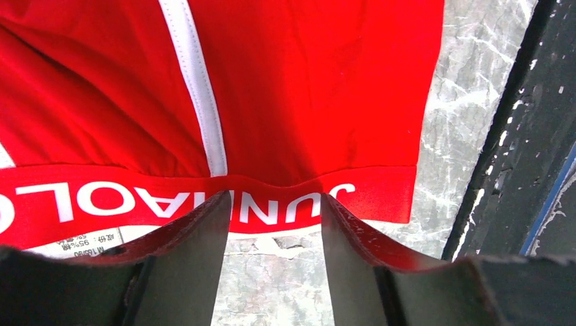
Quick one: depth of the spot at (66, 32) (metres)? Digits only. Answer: 0.114
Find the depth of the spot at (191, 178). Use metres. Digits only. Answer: 0.146
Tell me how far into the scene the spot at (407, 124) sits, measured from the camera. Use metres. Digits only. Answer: 0.158
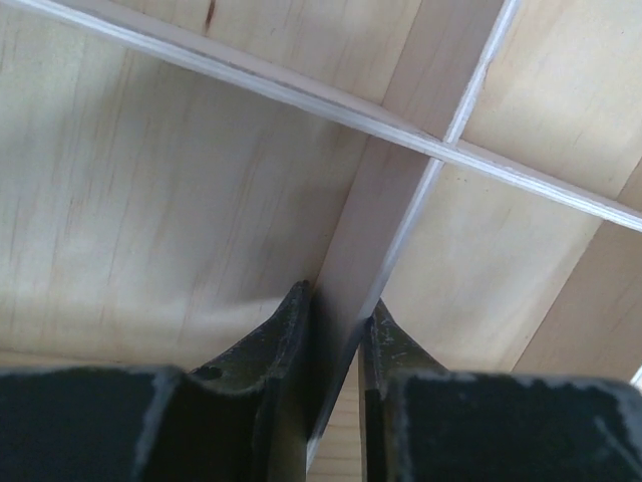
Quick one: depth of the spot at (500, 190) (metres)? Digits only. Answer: 0.151
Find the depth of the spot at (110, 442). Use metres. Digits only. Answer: 0.032
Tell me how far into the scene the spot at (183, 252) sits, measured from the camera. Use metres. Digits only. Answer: 0.142
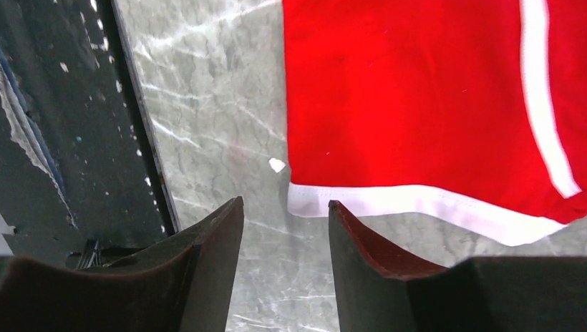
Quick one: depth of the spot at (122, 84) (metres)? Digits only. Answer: 0.174
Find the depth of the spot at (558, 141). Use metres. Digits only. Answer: 0.154
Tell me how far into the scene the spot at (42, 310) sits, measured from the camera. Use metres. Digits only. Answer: 0.036
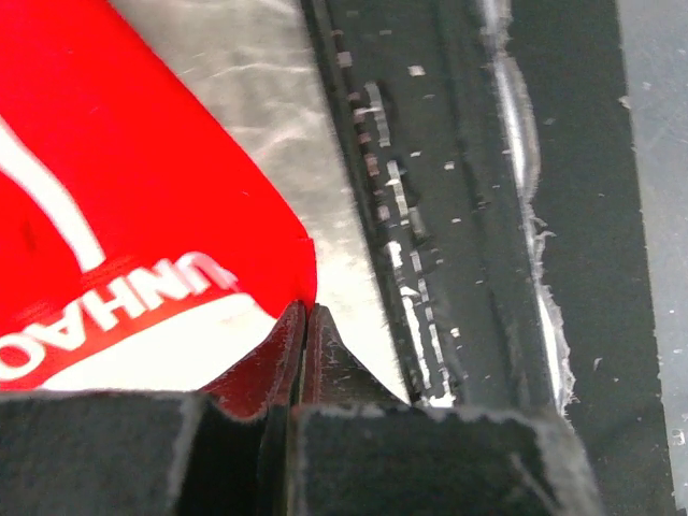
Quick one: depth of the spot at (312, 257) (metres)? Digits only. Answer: 0.201
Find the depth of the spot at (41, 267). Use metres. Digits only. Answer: 0.185
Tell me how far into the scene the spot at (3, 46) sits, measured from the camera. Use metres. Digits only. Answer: 0.161
